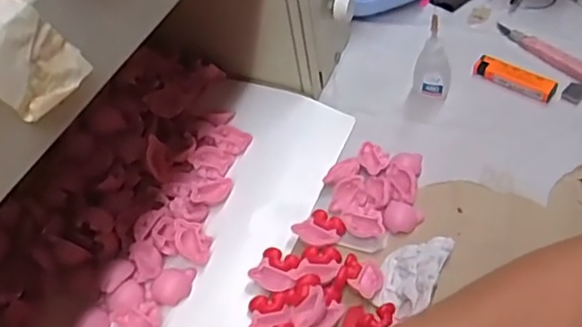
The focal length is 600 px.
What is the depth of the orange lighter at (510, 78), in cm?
59.3
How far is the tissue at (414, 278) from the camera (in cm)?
45.8
